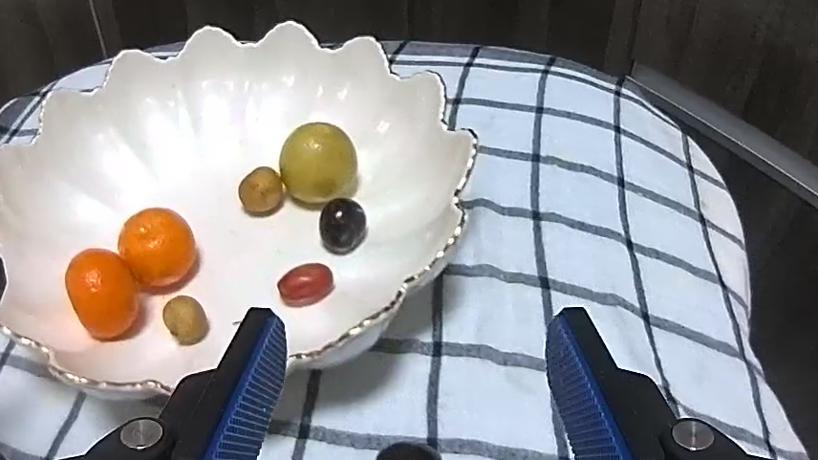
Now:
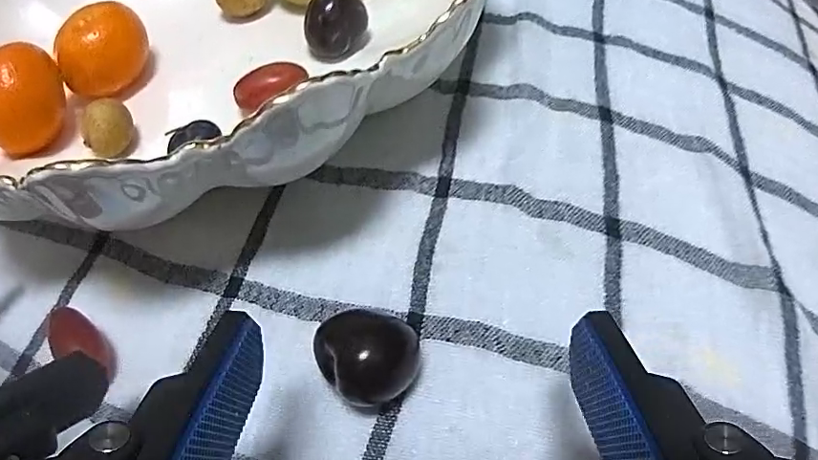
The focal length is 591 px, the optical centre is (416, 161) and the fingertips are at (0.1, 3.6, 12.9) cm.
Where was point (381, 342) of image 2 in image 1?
out of view
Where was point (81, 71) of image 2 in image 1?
[148, 270]
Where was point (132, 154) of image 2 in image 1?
[205, 339]
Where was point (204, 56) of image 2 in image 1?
[239, 248]
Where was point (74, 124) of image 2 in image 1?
[149, 312]
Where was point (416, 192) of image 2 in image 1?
[419, 354]
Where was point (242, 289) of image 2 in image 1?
[310, 433]
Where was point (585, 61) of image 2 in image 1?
[527, 238]
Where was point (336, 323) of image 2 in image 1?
[390, 453]
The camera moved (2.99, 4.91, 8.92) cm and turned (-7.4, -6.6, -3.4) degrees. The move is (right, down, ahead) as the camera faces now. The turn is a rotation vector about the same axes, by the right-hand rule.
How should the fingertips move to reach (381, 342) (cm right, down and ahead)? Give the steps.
In image 1: out of view, so can't triangulate
Depth: about 13.9 cm
Right of the camera = (x - centre x) * depth / focal length = (381 - 416) * 13.9 / 591 = -0.8 cm
Down from the camera = (y - centre y) * depth / focal length = (342 - 161) * 13.9 / 591 = 4.3 cm
From the fingertips = (right, down, depth) - fingertips = (-0.8, 4.3, 13.9) - (0.1, 3.6, 12.9) = (-0.9, 0.7, 1.0) cm
If I closed now, would that point be between the fingertips? maybe
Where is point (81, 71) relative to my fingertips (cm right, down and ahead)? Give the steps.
In image 1: (148, 270)
Lens distortion: too large to triangulate
Depth: about 21.3 cm
Right of the camera: about -13.8 cm
Down from the camera: about -3.7 cm
From the fingertips = (right, down, depth) - fingertips = (-13.8, -3.7, 21.3) - (0.1, 3.6, 12.9) = (-13.9, -7.3, 8.4) cm
If I closed now, would that point be between the fingertips? no
